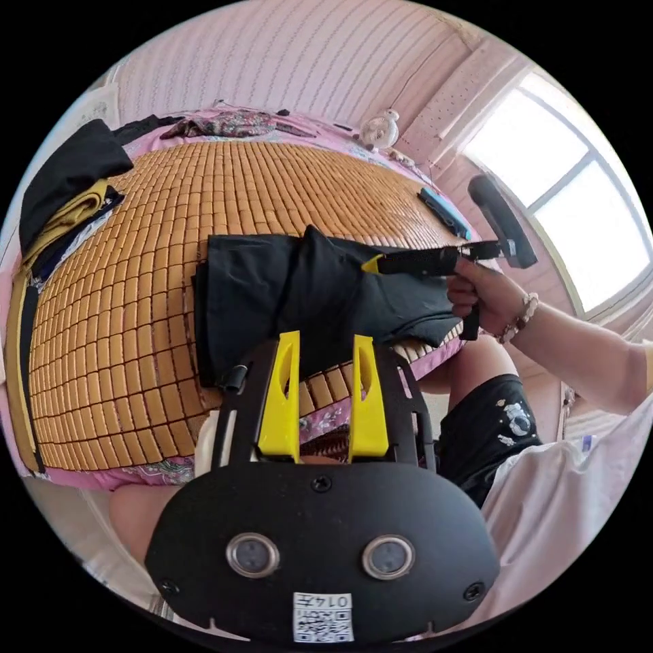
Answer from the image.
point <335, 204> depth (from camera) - 37.4cm
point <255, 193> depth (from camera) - 29.9cm
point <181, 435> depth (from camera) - 14.0cm
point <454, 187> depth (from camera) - 109.0cm
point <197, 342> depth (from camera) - 17.1cm
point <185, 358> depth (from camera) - 16.7cm
